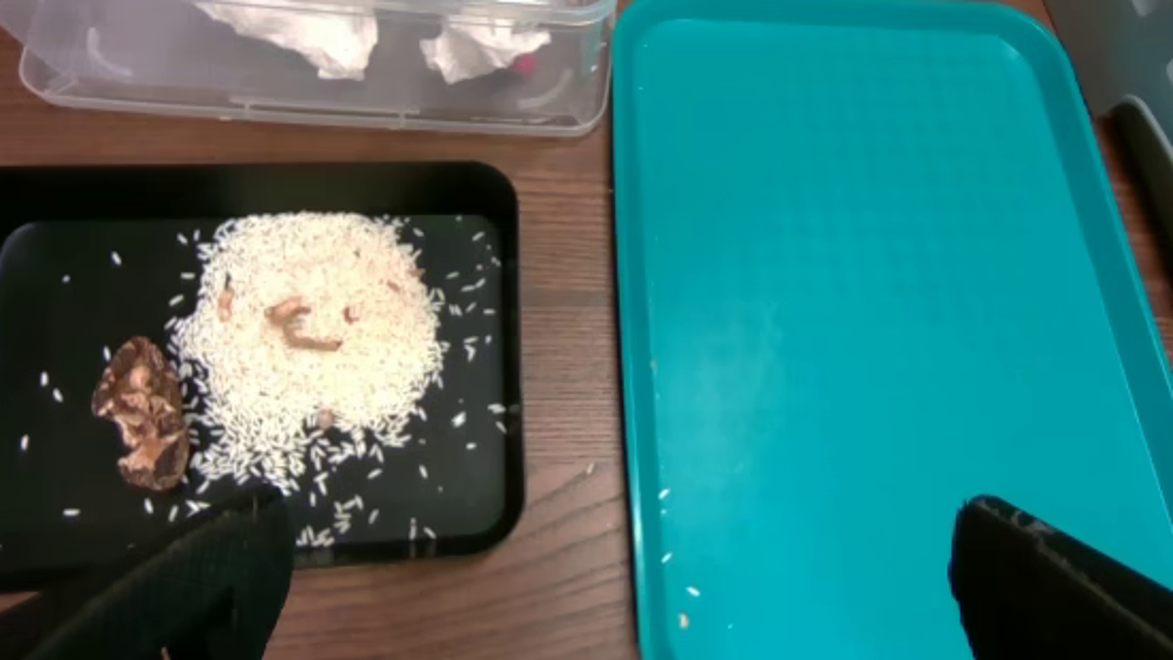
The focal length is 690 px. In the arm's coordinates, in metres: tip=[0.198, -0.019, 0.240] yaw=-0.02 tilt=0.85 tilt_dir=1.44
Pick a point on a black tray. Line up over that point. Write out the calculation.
Black tray: at (39, 222)
Spot straight below the gripper: (557, 546)
Error right in the image ~ -0.268 m
Error up in the image ~ 0.150 m
Image right, in the arm's axes = (cos(yaw), sin(yaw)) = (cos(-0.02), sin(-0.02)) = (1.000, -0.020)
Image up, in the arm's axes = (-sin(yaw), cos(yaw)) = (0.020, 1.000)
Move = error right * image right + error up * image up = -0.268 * (1.000, -0.020) + 0.150 * (0.020, 1.000) = (-0.265, 0.155) m
Goal = tip + move = (0.198, -0.019) + (-0.265, 0.155) = (-0.067, 0.136) m
Length of the move = sqrt((-0.265)**2 + 0.155**2) = 0.307 m
Lined up before the move (within 0.02 m)? 0.307 >= 0.02, so no
